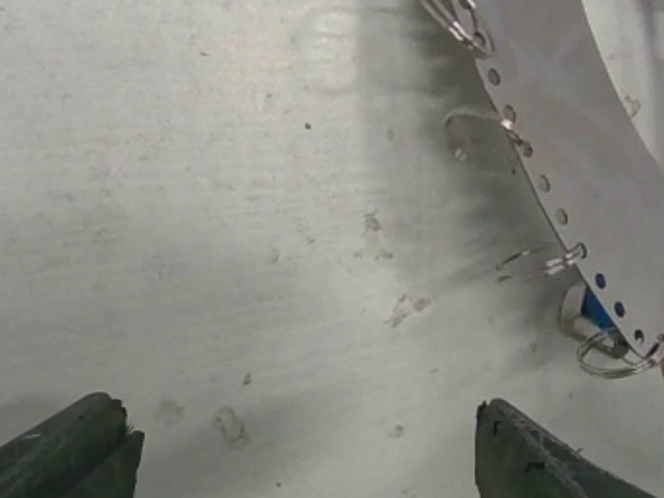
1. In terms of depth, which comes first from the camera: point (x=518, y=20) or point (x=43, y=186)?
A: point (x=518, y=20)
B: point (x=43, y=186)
B
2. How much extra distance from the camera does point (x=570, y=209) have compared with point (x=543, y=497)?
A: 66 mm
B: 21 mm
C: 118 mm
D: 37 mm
C
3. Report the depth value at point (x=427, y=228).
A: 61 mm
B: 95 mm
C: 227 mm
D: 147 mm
C
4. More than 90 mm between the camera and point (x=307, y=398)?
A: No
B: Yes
B
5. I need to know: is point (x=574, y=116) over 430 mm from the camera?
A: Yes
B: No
B
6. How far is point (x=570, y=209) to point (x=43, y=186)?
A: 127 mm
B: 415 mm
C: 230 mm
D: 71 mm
A
